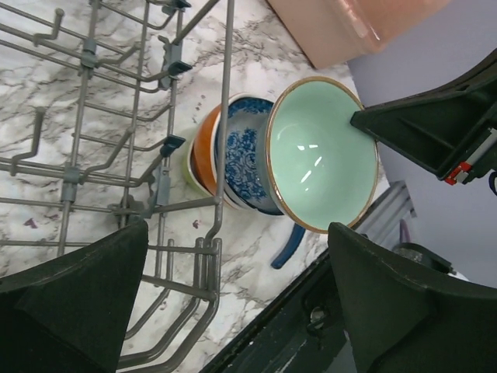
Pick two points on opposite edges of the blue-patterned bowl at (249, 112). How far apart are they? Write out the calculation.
Physical span ≈ 11.0 cm
Edges: (245, 96), (254, 207)
Apparent span = √((254 − 245)² + (207 − 96)²) = 111 px
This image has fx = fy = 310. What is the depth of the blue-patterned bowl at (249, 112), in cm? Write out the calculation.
Distance from the camera = focal length × physical span / apparent span = 310 × 11.0 / 111 = 30.7 cm
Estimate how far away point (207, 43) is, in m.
0.389
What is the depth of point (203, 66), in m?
0.380
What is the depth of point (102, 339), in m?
0.103
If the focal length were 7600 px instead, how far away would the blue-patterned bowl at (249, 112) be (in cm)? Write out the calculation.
Distance from the camera = focal length × physical span / apparent span = 7600 × 11.0 / 111 = 753.2 cm
